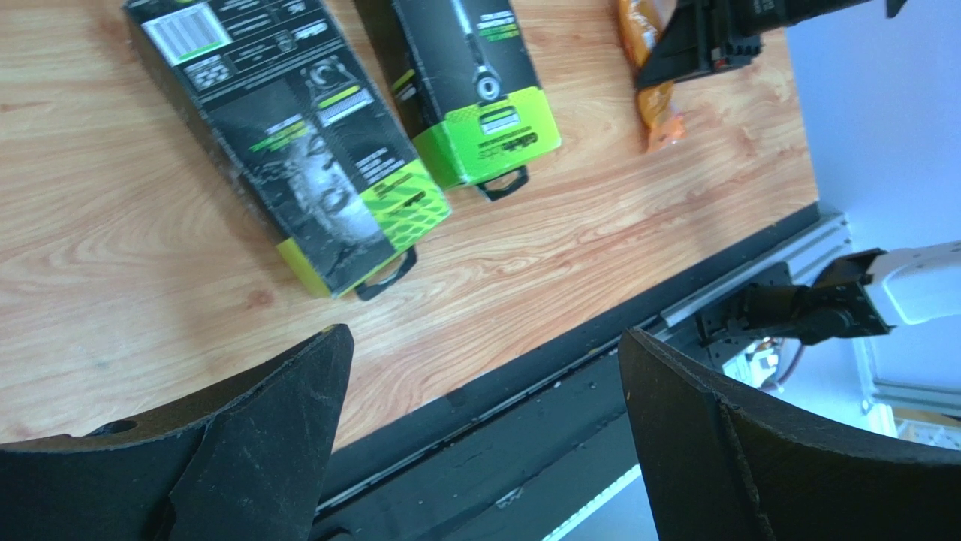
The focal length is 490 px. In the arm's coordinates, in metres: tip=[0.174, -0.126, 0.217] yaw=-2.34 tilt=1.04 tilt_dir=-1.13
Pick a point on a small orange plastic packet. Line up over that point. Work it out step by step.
Small orange plastic packet: at (658, 110)
Where the gripper would land: (326, 319)
Error right in the picture ≈ 0.327 m
Error up in the picture ≈ 0.215 m
Picture right, in the arm's axes = (cos(yaw), sin(yaw)) = (cos(-2.34), sin(-2.34)) = (-0.696, -0.718)
Picture up, in the arm's axes = (-sin(yaw), cos(yaw)) = (0.718, -0.696)
Move = error right × picture right + error up × picture up = 0.327 × (-0.696, -0.718) + 0.215 × (0.718, -0.696) = (-0.073, -0.384) m
Goal = tip + move = (0.174, -0.126) + (-0.073, -0.384) = (0.101, -0.510) m
Length of the move = √((-0.073)² + (-0.384)²) = 0.391 m
Already lined up (within 0.02 m)? 0.391 ≥ 0.02, so no
